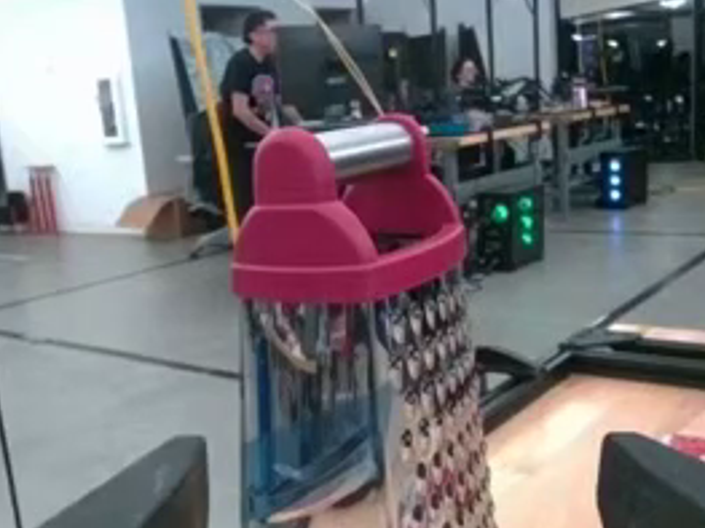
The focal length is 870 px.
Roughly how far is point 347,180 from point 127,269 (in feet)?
18.781

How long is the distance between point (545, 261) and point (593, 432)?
4.746m

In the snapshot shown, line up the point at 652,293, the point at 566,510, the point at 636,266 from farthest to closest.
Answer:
the point at 636,266 → the point at 652,293 → the point at 566,510

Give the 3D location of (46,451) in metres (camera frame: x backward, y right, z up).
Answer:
(-2.987, -1.080, -0.663)

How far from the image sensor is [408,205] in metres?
0.434

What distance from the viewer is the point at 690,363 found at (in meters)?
0.782

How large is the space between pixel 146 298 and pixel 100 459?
230.7cm

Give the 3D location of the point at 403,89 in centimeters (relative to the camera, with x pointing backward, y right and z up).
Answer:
(-573.6, 32.3, 112.5)

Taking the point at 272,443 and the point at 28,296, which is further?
the point at 28,296

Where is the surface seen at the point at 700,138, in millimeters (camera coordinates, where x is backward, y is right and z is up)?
(-6622, 2593, 931)

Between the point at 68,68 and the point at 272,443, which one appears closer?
the point at 272,443

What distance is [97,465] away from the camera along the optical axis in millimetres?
2830

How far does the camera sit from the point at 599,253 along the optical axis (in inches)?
209.90

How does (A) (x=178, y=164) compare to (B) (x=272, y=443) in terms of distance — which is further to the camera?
(A) (x=178, y=164)

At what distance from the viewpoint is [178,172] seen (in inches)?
280.04

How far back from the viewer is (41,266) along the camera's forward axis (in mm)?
6031

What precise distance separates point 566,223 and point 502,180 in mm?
992

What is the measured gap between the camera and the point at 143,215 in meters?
6.975

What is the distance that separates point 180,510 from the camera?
0.088m

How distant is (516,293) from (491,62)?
260.3 centimetres

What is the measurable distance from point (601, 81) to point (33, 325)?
446.9 centimetres

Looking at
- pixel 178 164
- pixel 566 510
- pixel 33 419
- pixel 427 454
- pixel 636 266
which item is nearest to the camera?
pixel 427 454

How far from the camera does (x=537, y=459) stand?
63.9cm
